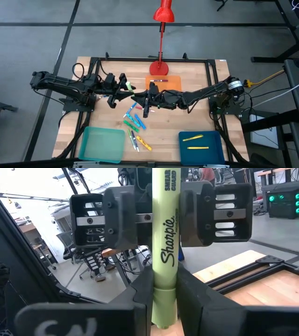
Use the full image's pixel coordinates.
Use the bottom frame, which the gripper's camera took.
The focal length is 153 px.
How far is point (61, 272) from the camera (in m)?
4.294
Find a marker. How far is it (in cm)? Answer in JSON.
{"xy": [163, 252], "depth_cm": 9.3}
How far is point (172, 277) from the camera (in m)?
0.095
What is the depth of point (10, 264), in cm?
39.1
